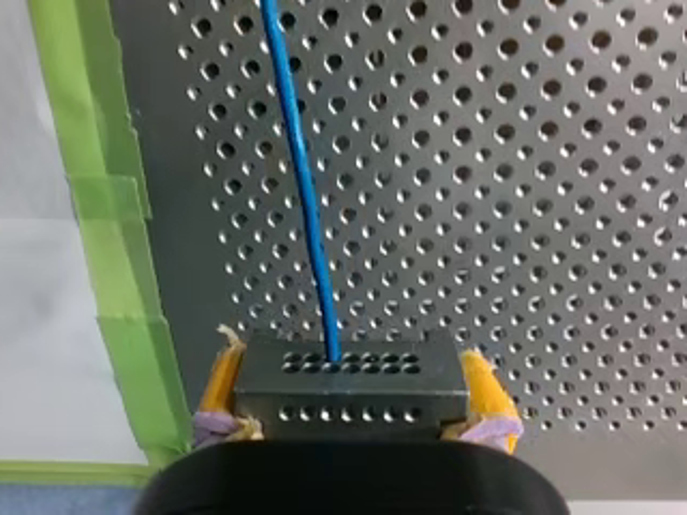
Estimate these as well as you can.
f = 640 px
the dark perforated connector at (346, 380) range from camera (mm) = 114
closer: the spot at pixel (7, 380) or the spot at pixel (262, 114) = spot at pixel (262, 114)
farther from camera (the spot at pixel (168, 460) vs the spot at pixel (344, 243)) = spot at pixel (168, 460)
